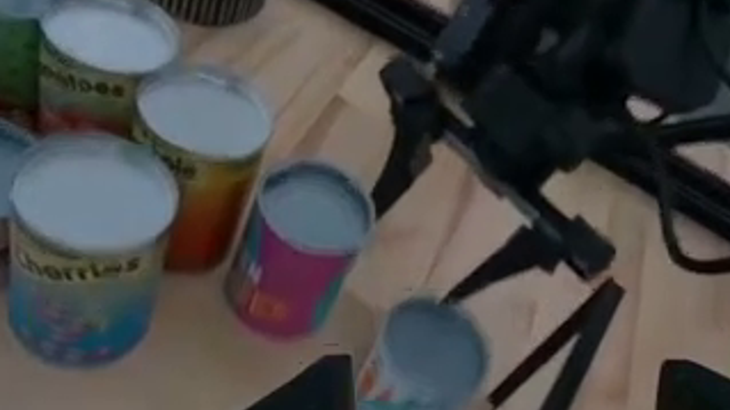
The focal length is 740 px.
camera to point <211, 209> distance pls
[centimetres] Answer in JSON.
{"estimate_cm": 40.1}
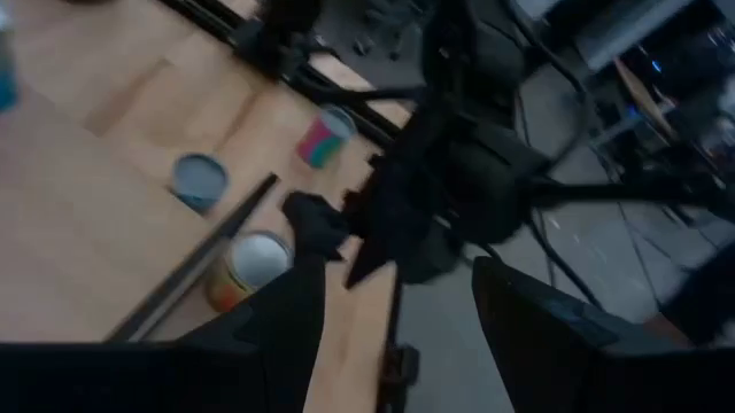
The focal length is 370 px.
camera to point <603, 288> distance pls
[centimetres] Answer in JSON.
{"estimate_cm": 313.9}
